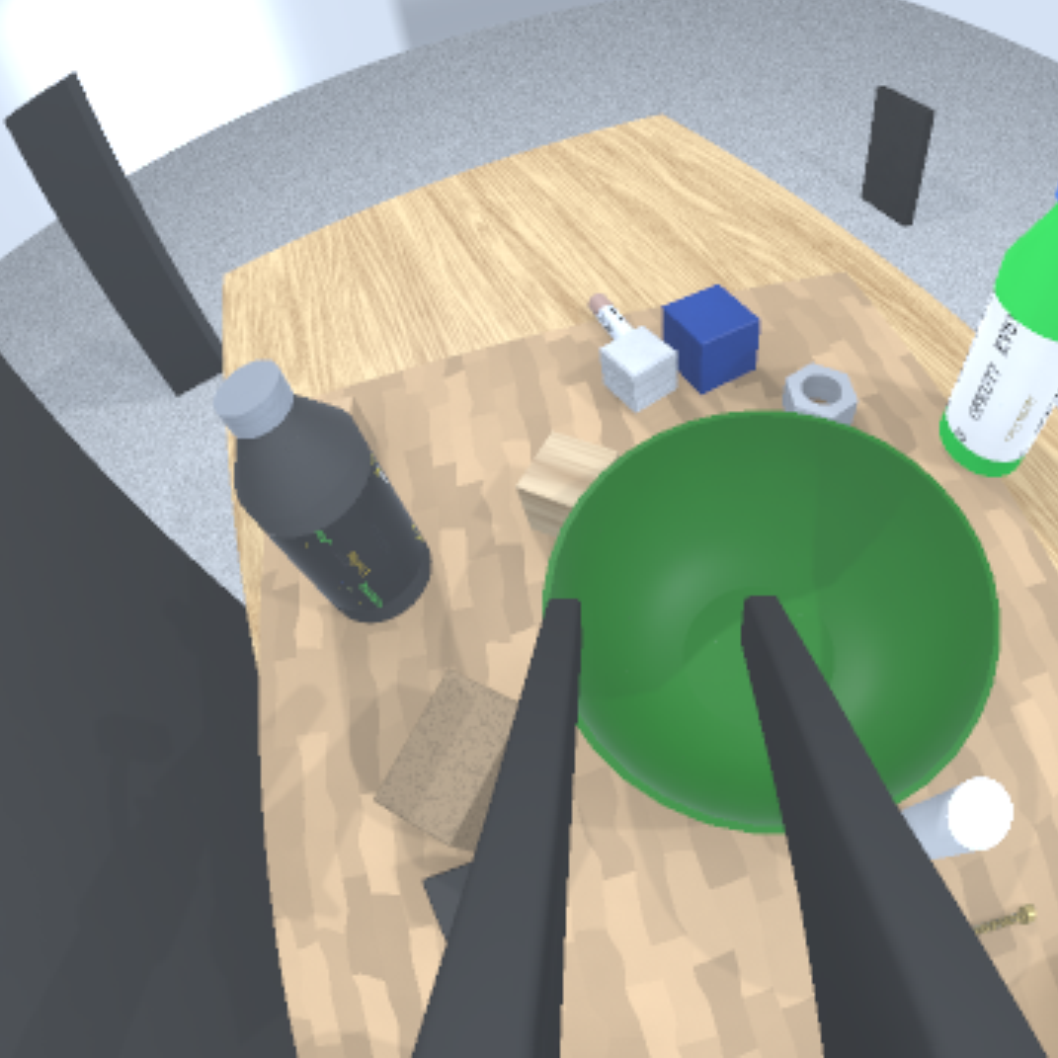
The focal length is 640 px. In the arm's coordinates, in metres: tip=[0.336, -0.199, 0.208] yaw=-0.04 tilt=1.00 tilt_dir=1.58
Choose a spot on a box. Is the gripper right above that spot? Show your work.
Box: at (451, 763)
Going straight down, the gripper lands at: (666, 755)
Offset right in the picture ~ -0.080 m
Offset up in the picture ~ -0.010 m
Picture right, in the arm's axes = (cos(yaw), sin(yaw)) = (cos(-0.04), sin(-0.04)) = (0.999, -0.040)
Picture up, in the arm's axes = (-sin(yaw), cos(yaw)) = (0.040, 0.999)
Move = offset right * picture right + offset up * picture up = -0.080 * (0.999, -0.040) + (-0.010) * (0.040, 0.999) = (-0.080, -0.007) m
Target = tip + move = (0.336, -0.199) + (-0.080, -0.007) = (0.256, -0.206) m
Length of the move = sqrt((-0.080)**2 + (-0.007)**2) = 0.080 m
Lined up (within 0.02 m)? 0.080 >= 0.02, so no
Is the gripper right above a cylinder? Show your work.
Cylinder: at (961, 819)
Going straight down, the gripper lands at: (666, 755)
Offset right in the picture ~ 0.101 m
Offset up in the picture ~ -0.043 m
Picture right, in the arm's axes = (cos(yaw), sin(yaw)) = (cos(-0.04), sin(-0.04)) = (0.999, -0.040)
Picture up, in the arm's axes = (-sin(yaw), cos(yaw)) = (0.040, 0.999)
Move = offset right * picture right + offset up * picture up = 0.101 * (0.999, -0.040) + (-0.043) * (0.040, 0.999) = (0.099, -0.047) m
Target = tip + move = (0.336, -0.199) + (0.099, -0.047) = (0.435, -0.246) m
Length of the move = sqrt(0.099**2 + (-0.047)**2) = 0.110 m
Lined up (within 0.02 m)? 0.110 >= 0.02, so no
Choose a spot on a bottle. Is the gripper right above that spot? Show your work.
Bottle: at (321, 496)
Going straight down, the gripper lands at: (666, 755)
Offset right in the picture ~ -0.130 m
Offset up in the picture ~ 0.080 m
Picture right, in the arm's axes = (cos(yaw), sin(yaw)) = (cos(-0.04), sin(-0.04)) = (0.999, -0.040)
Picture up, in the arm's axes = (-sin(yaw), cos(yaw)) = (0.040, 0.999)
Move = offset right * picture right + offset up * picture up = -0.130 * (0.999, -0.040) + 0.080 * (0.040, 0.999) = (-0.127, 0.085) m
Target = tip + move = (0.336, -0.199) + (-0.127, 0.085) = (0.209, -0.114) m
Length of the move = sqrt((-0.127)**2 + 0.085**2) = 0.153 m
Lined up (within 0.02 m)? 0.153 >= 0.02, so no
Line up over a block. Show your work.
Block: at (561, 478)
Going straight down, the gripper lands at: (666, 755)
Offset right in the picture ~ -0.046 m
Offset up in the picture ~ 0.130 m
Picture right, in the arm's axes = (cos(yaw), sin(yaw)) = (cos(-0.04), sin(-0.04)) = (0.999, -0.040)
Picture up, in the arm's axes = (-sin(yaw), cos(yaw)) = (0.040, 0.999)
Move = offset right * picture right + offset up * picture up = -0.046 * (0.999, -0.040) + 0.130 * (0.040, 0.999) = (-0.041, 0.132) m
Target = tip + move = (0.336, -0.199) + (-0.041, 0.132) = (0.295, -0.067) m
Length of the move = sqrt((-0.041)**2 + 0.132**2) = 0.138 m
Lined up before moving (within 0.02 m)? 0.138 >= 0.02, so no
